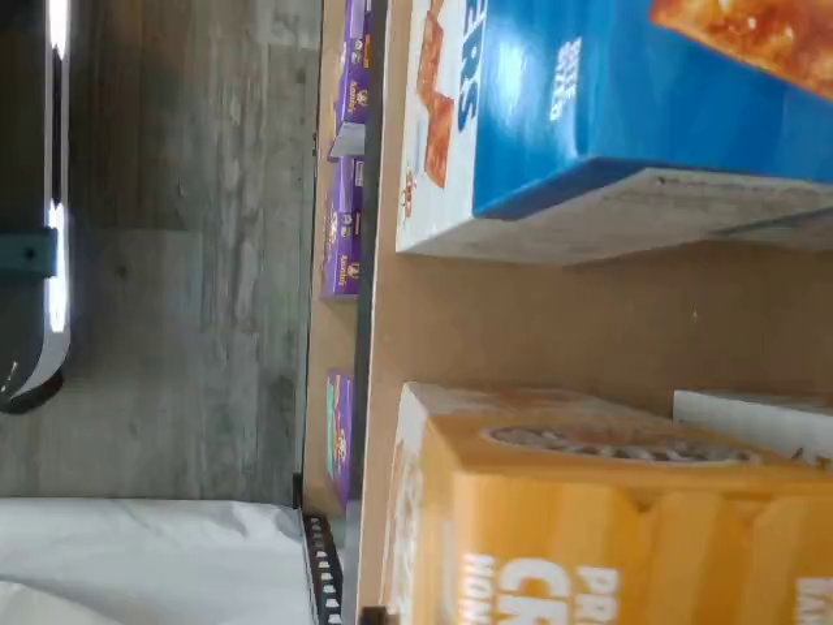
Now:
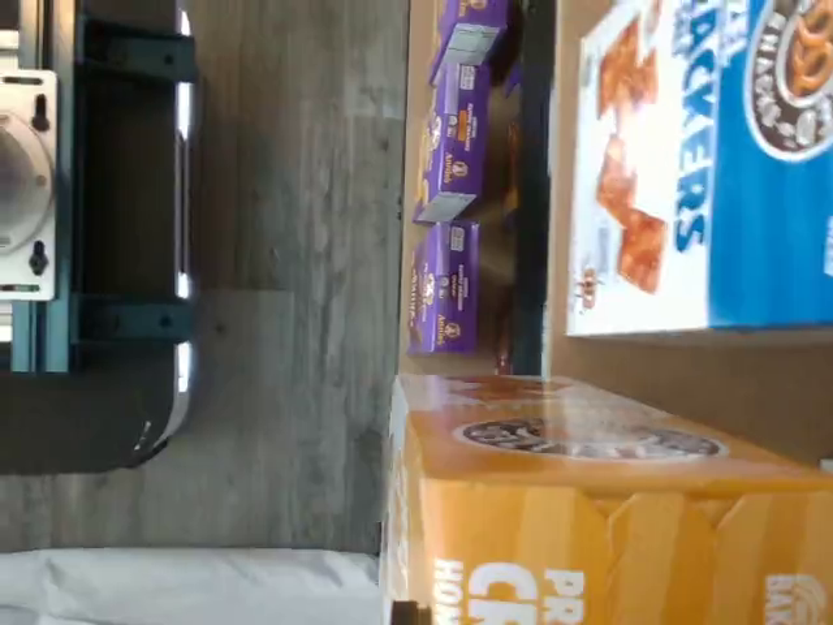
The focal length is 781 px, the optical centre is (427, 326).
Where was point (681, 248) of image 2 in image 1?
[461, 126]
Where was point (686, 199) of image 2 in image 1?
[466, 68]
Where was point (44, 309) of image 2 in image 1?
out of view
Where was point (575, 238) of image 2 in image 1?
[404, 141]
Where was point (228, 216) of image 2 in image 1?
[130, 149]
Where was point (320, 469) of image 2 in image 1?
[230, 418]
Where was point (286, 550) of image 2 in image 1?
[192, 500]
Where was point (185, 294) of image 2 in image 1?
[59, 226]
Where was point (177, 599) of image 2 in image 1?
[74, 551]
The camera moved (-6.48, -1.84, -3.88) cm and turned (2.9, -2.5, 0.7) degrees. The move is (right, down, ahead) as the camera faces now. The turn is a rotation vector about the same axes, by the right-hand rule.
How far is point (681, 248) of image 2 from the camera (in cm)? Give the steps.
Same point in image 1: (461, 126)
Lens distortion: small
Corrected for the turn = (461, 126) rotated by (-2.9, 2.5, -0.7) degrees = (492, 167)
Shift in x = 492 − 681 = -189 px
Pixels from centre = 492 − 427 = 65 px
Depth = (focal length × move right − pixels from centre × move ahead) / shift = (781 × (-6.48) − 65 × (-3.88)) / (-189) = (-5060.88 − (-252.2)) / (-189) = -4808.68 / (-189) = 25.4 cm
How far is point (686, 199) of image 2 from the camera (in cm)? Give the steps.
Same point in image 1: (466, 68)
Lens distortion: small
Corrected for the turn = (466, 68) rotated by (-2.9, 2.5, -0.7) degrees = (497, 110)
Shift in x = 497 − 686 = -189 px
Pixels from centre = 497 − 427 = 70 px
Depth = (focal length × move right − pixels from centre × move ahead) / shift = (781 × (-6.48) − 70 × (-3.88)) / (-189) = (-5060.88 − (-271.6)) / (-189) = -4789.28 / (-189) = 25.3 cm
